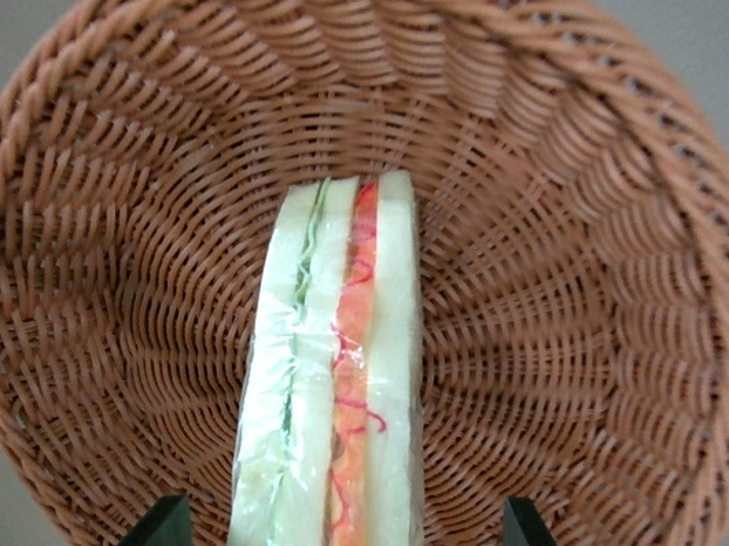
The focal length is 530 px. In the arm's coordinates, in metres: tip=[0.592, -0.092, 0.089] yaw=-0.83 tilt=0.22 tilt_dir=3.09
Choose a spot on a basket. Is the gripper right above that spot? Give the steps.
Basket: at (607, 314)
Going straight down, the gripper lands at: (351, 504)
Offset right in the picture ≈ 0.087 m
Offset up in the picture ≈ 0.043 m
Picture right, in the arm's axes = (cos(yaw), sin(yaw)) = (cos(-0.83), sin(-0.83)) = (0.675, -0.738)
Picture up, in the arm's axes = (-sin(yaw), cos(yaw)) = (0.738, 0.675)
Move = offset right × picture right + offset up × picture up = 0.087 × (0.675, -0.738) + 0.043 × (0.738, 0.675) = (0.090, -0.035) m
New position = tip + move = (0.592, -0.092) + (0.090, -0.035) = (0.682, -0.127) m
Length of the move = √(0.090² + (-0.035)²) = 0.097 m
Lined up (within 0.02 m)? 0.097 ≥ 0.02, so no
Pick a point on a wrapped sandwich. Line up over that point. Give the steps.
Wrapped sandwich: at (331, 450)
Going straight down, the gripper lands at: (351, 504)
Offset right in the picture ≈ -0.003 m
Offset up in the picture ≈ 0.025 m
Picture right, in the arm's axes = (cos(yaw), sin(yaw)) = (cos(-0.83), sin(-0.83)) = (0.675, -0.738)
Picture up, in the arm's axes = (-sin(yaw), cos(yaw)) = (0.738, 0.675)
Move = offset right × picture right + offset up × picture up = -0.003 × (0.675, -0.738) + 0.025 × (0.738, 0.675) = (0.016, 0.019) m
New position = tip + move = (0.592, -0.092) + (0.016, 0.019) = (0.608, -0.073) m
Length of the move = √(0.016² + 0.019²) = 0.025 m
Lined up already (within 0.02 m)? 0.025 ≥ 0.02, so no
